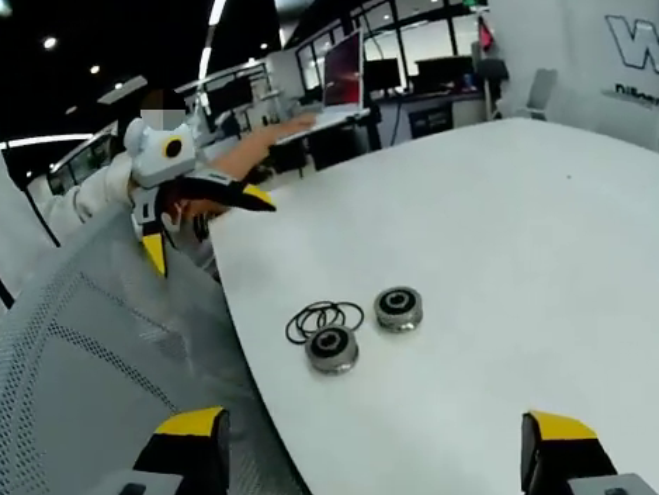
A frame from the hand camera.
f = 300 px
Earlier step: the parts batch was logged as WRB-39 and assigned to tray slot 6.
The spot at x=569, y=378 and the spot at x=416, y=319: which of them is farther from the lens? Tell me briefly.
The spot at x=416, y=319, by depth.

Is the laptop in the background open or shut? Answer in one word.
Open

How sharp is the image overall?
The image is somewhat soft and lacks fine detail.

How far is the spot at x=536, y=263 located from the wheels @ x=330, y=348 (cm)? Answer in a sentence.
The distance is about 22.1 cm.

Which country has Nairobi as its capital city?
Kenya

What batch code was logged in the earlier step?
The batch was logged as WRB-39.

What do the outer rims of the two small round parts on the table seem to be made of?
They seem to be made of shiny metal.

